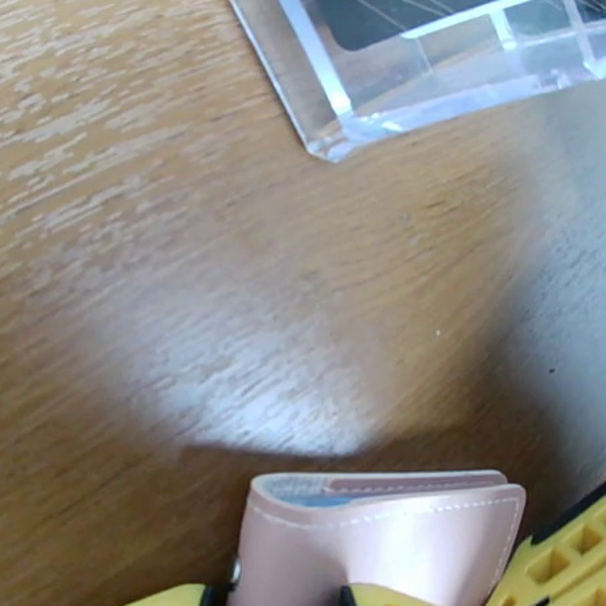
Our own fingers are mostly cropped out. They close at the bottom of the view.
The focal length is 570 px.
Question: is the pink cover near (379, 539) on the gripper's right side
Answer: yes

